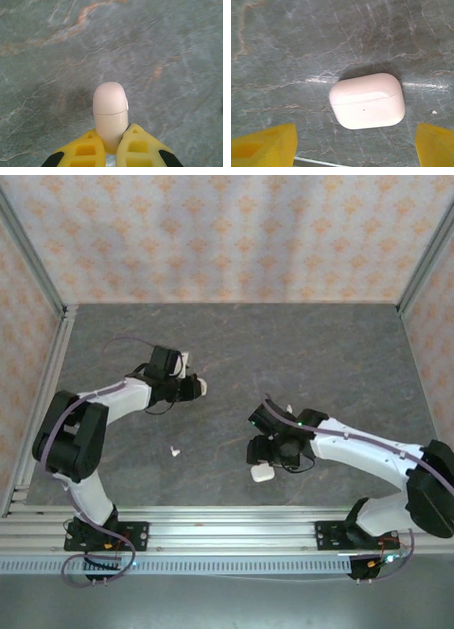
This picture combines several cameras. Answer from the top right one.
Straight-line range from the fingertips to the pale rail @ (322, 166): 5.4 in.
